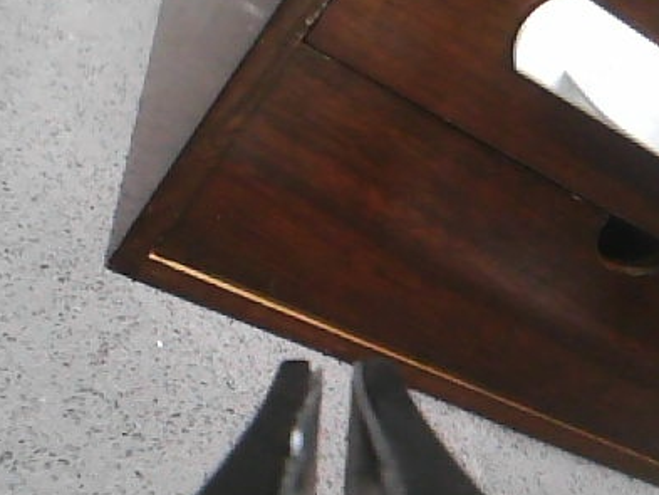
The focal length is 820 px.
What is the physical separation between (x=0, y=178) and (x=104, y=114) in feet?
0.253

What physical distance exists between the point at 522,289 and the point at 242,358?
11.8 cm

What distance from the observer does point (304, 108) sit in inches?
10.79

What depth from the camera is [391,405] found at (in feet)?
0.321

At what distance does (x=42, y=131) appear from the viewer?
34.8 cm

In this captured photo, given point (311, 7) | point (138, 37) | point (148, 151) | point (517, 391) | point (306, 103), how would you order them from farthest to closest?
point (138, 37) > point (517, 391) > point (148, 151) > point (306, 103) > point (311, 7)

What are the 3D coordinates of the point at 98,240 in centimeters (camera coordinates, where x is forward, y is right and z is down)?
(32.2, -8.9, -0.3)

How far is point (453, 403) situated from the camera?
1.248 ft

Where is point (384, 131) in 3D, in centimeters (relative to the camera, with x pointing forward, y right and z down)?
(28.4, 1.9, -4.0)

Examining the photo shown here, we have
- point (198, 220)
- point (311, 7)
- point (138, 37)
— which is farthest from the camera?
point (138, 37)

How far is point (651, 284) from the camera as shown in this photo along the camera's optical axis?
1.131 feet

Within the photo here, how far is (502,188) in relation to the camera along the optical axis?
309 millimetres

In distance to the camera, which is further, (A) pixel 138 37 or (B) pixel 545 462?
(A) pixel 138 37

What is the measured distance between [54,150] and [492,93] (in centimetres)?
18.3

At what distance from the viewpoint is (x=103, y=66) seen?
1.341ft

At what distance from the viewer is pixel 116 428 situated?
27.0 centimetres

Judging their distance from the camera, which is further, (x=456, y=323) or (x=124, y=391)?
(x=456, y=323)

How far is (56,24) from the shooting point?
0.410 m

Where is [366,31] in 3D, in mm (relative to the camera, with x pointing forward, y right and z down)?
(256, 12, -68)

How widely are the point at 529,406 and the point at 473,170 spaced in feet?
0.463

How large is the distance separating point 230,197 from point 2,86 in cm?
12.9

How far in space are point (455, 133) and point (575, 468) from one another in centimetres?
19.8

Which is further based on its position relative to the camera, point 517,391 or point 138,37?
point 138,37
